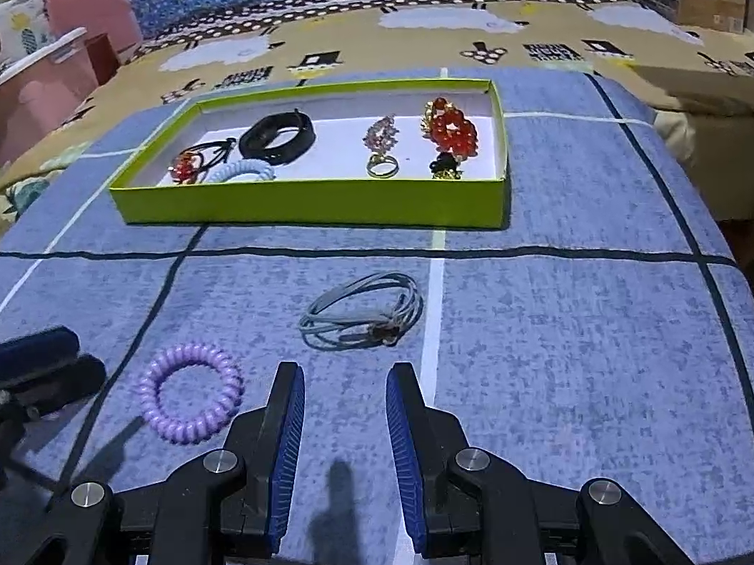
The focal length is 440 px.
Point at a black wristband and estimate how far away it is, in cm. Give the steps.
Location: (255, 140)
Endpoints: (239, 148), (313, 131)
Size in the image = sqrt((313 - 239)**2 + (148 - 131)**2) = 76 px
True size ~ 6.0 cm
Depth = focal length * true size / size in the image = 440 * 6.0 / 76 = 34.7 cm
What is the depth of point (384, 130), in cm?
32.5
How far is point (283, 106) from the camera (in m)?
0.378
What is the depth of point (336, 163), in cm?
31.5
